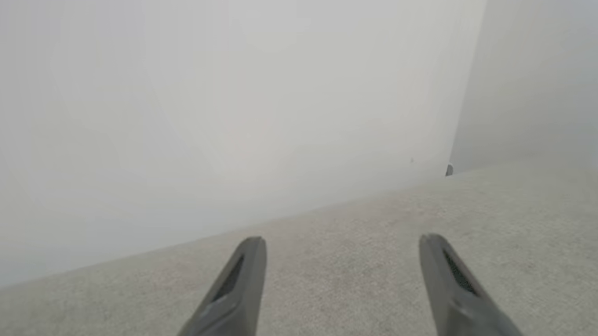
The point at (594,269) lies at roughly 10.6 in from the camera.
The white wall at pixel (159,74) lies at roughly 16.3 in from the camera.
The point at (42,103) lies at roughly 14.5 in from the camera.
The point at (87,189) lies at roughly 16.6 in from the camera.
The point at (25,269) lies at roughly 16.3 in from the camera.
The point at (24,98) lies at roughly 14.1 in from the camera.
